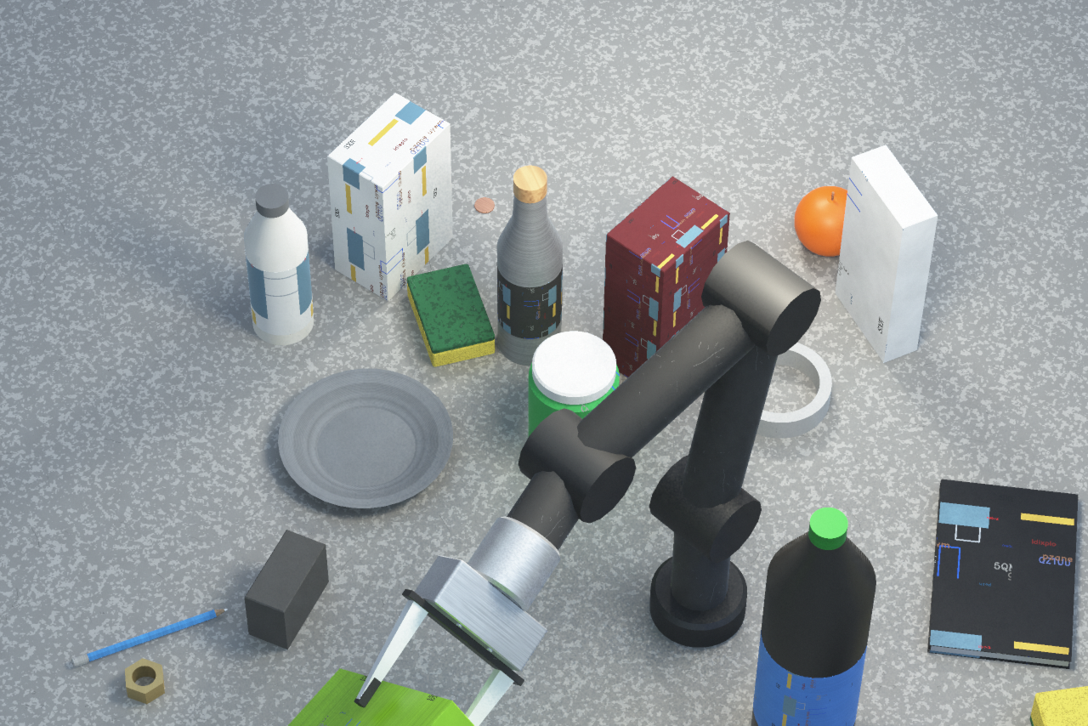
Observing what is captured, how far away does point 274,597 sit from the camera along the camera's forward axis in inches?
109.24

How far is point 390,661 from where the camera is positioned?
8.254 ft

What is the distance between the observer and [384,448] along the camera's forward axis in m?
2.944

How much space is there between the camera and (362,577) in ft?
9.383

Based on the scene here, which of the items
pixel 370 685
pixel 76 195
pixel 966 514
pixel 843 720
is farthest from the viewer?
pixel 76 195

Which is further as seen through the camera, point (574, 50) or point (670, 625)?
point (574, 50)

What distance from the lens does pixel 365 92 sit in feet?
10.583

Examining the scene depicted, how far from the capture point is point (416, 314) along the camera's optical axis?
303.0 cm

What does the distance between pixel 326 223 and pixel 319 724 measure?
0.707m

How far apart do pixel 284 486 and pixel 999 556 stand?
2.125 ft

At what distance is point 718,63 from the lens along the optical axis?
10.674 ft

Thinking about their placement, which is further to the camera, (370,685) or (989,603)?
(989,603)

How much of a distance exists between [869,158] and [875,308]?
154 mm

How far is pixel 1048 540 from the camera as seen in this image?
2.874m

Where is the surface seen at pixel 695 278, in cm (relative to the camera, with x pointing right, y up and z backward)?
(13.7, 7.7, -290.7)

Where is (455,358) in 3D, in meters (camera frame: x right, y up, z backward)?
(-0.083, 0.004, -3.005)

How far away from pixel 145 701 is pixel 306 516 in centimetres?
23.8

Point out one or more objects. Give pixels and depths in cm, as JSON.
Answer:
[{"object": "plate", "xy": [365, 438], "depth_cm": 295.1}, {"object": "box", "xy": [391, 195], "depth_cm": 295.2}]
